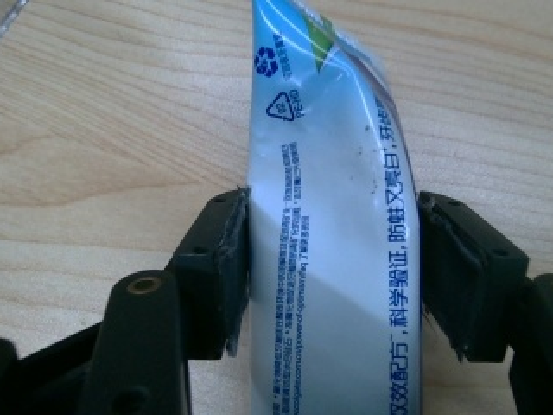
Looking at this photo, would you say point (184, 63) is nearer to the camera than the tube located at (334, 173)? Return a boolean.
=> False
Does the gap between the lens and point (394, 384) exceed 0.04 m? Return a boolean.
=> True
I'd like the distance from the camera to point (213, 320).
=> Measured from the camera, point (213, 320) is 0.072 m away.
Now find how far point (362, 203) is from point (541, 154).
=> The straight-line distance between point (541, 154) and point (362, 203) is 0.075 m.
